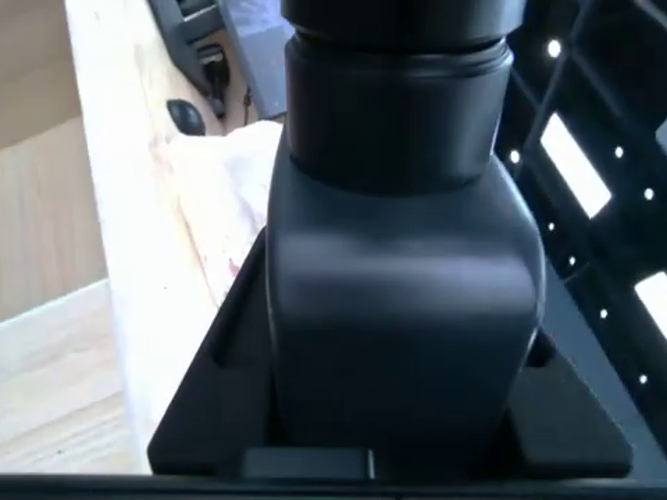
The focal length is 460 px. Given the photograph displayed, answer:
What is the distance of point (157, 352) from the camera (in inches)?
14.25

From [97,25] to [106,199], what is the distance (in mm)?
273

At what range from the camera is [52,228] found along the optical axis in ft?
3.548

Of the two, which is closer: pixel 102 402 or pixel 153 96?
pixel 102 402

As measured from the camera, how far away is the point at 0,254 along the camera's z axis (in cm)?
109.2

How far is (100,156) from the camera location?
0.397 metres

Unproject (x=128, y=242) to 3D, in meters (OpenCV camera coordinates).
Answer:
(-0.174, -0.006, 0.385)

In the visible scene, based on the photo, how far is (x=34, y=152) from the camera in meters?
1.181

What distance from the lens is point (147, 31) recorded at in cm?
74.1

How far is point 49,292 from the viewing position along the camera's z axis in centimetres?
100.6

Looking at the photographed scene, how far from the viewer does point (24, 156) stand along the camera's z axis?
1.185 m

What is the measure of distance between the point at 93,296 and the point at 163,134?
0.323m

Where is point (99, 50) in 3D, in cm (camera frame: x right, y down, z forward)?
(-25.5, -21.7, 49.0)

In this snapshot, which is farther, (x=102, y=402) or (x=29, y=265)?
(x=29, y=265)

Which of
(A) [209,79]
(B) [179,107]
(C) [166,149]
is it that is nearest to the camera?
(C) [166,149]

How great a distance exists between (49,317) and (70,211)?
864mm

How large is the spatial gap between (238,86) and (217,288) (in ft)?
2.223
